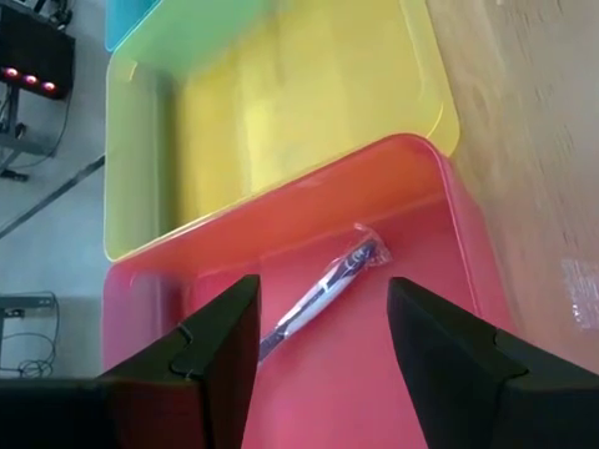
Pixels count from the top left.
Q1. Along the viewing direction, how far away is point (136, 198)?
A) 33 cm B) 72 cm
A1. A

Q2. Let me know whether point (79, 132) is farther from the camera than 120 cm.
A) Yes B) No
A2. A

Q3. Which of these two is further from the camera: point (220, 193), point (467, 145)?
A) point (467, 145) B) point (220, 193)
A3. B

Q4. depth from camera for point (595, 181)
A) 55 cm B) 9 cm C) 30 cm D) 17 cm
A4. D

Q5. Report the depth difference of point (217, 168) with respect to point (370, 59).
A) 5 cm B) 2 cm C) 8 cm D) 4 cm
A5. C

